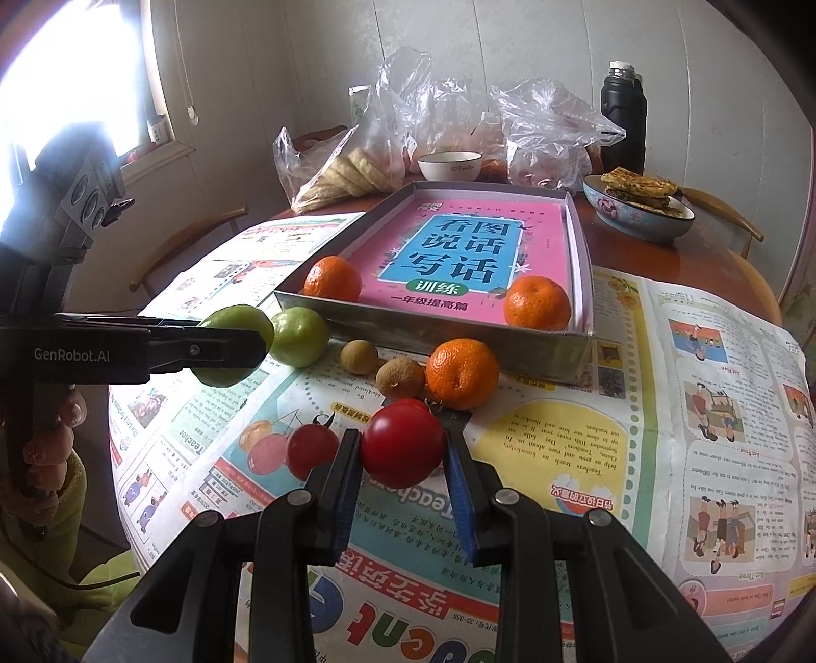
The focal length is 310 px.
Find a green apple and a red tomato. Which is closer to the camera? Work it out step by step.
Green apple: pixel (301, 332), depth ≈ 19.4 cm
Red tomato: pixel (403, 438), depth ≈ 10.5 cm
Depths: 10.5 < 19.4
Answer: red tomato
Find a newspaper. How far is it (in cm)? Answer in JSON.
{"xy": [647, 442], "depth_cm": 13.5}
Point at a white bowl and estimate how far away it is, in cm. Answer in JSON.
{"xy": [443, 167], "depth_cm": 44.0}
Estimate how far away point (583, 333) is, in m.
0.14
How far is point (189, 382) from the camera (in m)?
0.23
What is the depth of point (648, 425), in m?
0.14
